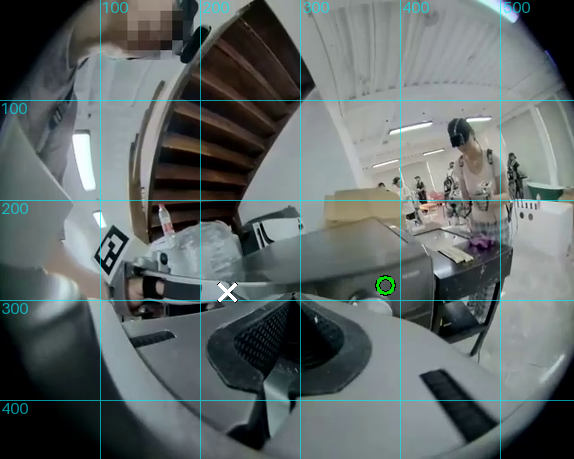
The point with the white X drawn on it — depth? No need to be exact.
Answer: Approx. 13 centimetres.
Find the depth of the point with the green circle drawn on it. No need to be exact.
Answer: Approx. 16 centimetres.
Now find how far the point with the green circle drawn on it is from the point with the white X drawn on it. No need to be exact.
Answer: Approx. 20 centimetres.
